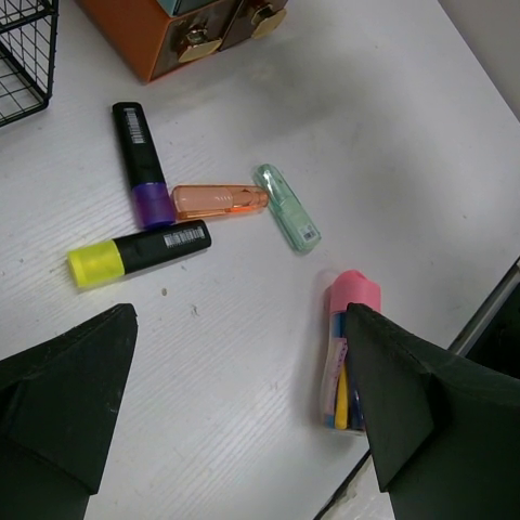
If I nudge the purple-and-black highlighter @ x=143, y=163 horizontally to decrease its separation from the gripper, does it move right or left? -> right
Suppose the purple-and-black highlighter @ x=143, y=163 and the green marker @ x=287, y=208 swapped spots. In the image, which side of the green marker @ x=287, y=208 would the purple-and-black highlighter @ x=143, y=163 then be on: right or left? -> right
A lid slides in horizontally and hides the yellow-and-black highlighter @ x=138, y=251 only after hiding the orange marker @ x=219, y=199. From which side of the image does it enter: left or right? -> right
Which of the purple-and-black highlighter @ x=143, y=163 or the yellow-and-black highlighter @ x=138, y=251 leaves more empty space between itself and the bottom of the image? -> the purple-and-black highlighter
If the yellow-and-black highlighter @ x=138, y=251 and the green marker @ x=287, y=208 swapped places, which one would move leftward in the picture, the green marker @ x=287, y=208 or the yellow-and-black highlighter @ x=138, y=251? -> the green marker
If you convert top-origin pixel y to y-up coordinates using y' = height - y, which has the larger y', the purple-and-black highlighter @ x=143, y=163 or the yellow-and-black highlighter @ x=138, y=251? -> the purple-and-black highlighter
